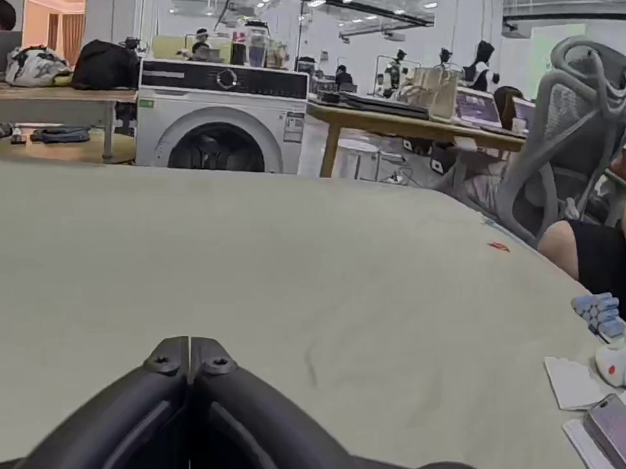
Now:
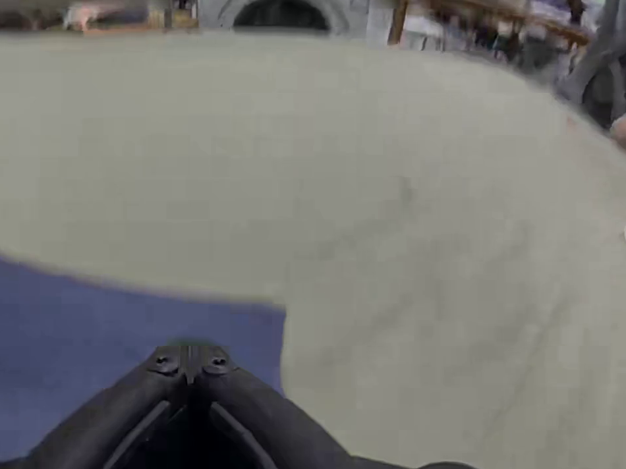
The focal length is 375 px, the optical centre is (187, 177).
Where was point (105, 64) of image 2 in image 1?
[38, 204]
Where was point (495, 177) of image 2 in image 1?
[411, 332]
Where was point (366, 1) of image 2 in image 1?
[300, 129]
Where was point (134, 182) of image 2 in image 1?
[52, 358]
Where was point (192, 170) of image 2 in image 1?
[107, 347]
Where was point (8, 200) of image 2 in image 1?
out of view
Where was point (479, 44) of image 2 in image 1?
[416, 148]
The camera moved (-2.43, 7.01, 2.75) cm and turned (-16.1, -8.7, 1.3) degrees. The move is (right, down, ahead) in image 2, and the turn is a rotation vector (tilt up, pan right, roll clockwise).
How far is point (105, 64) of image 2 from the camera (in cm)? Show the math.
In image 1: (38, 204)
Lens distortion: too large to triangulate
Depth: about 64.2 cm
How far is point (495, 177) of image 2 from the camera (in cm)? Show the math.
In image 1: (411, 332)
Lens distortion: too large to triangulate
Depth: about 31.7 cm
